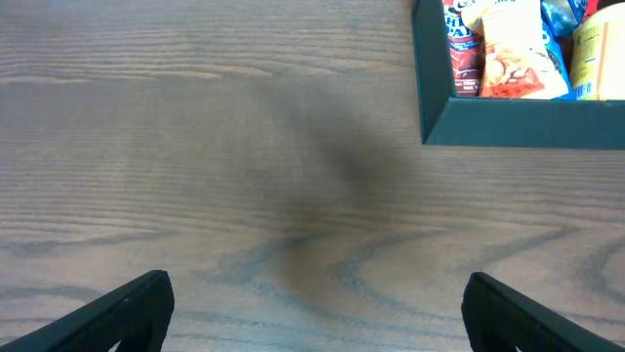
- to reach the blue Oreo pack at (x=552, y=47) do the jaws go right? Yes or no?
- Yes
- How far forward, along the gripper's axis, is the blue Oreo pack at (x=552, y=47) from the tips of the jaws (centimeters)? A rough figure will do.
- 22 centimeters
